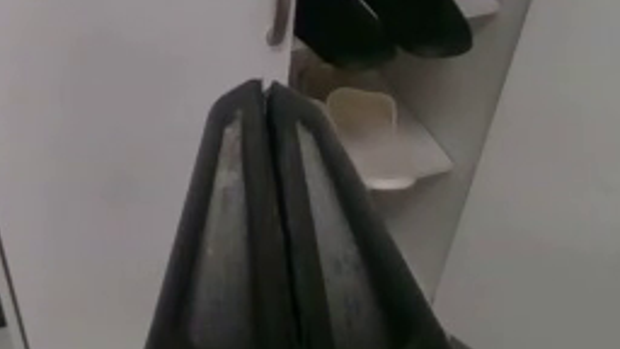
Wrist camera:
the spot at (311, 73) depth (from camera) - 106 cm
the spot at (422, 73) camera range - 107 cm
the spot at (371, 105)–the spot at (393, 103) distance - 3 cm
